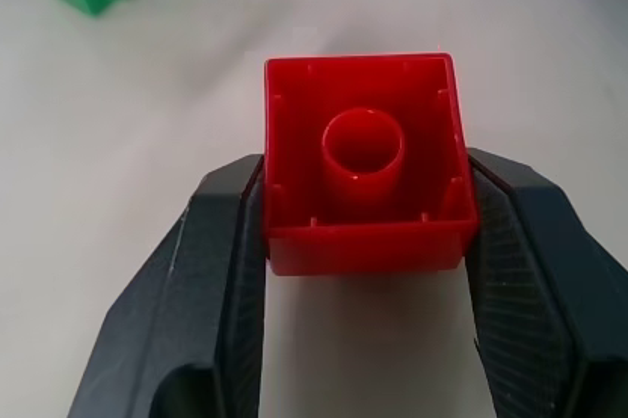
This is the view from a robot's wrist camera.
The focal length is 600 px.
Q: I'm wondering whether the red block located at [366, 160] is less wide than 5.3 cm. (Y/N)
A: Y.
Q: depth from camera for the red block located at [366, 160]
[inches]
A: 3.8 in.
